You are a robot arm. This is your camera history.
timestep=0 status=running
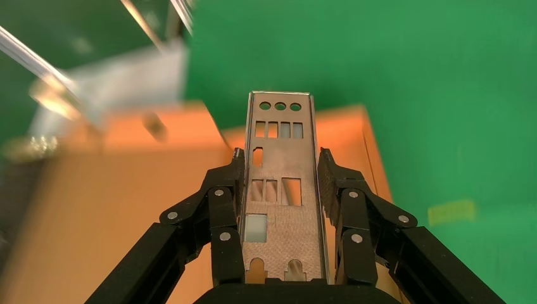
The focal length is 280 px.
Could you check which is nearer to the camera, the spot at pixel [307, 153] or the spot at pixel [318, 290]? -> the spot at pixel [318, 290]
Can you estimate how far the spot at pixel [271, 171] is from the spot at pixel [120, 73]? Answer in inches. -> about 27.4 in
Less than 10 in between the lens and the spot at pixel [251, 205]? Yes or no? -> yes
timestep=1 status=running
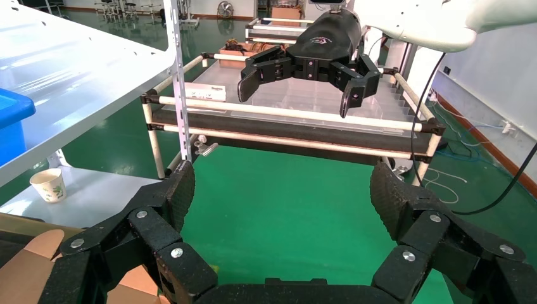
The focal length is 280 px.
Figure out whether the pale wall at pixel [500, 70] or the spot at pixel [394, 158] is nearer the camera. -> the spot at pixel [394, 158]
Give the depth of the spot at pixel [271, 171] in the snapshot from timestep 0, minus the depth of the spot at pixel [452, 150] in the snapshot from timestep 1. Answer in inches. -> -87.0 in
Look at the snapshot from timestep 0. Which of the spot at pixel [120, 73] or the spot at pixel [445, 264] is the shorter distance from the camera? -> the spot at pixel [445, 264]
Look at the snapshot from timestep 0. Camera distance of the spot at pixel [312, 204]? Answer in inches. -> about 6.1 in
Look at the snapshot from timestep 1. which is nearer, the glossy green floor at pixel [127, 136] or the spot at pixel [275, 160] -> the spot at pixel [275, 160]
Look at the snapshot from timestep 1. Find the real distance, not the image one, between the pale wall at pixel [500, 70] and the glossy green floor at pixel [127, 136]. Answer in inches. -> about 127.9 in
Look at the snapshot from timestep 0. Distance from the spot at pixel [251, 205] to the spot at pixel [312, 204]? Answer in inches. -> about 1.3 in
